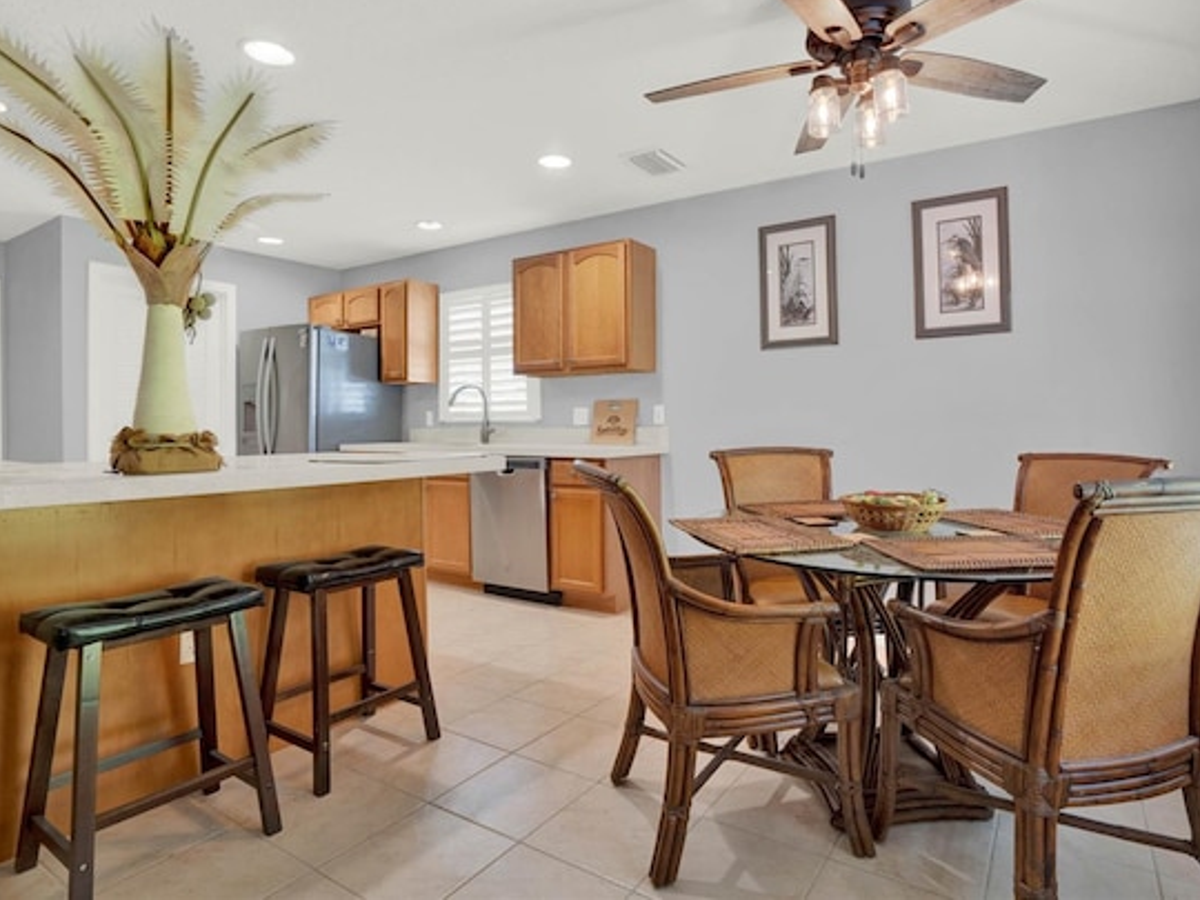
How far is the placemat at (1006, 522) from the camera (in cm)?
210.4
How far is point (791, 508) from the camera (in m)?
2.395
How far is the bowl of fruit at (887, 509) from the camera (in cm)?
199.3
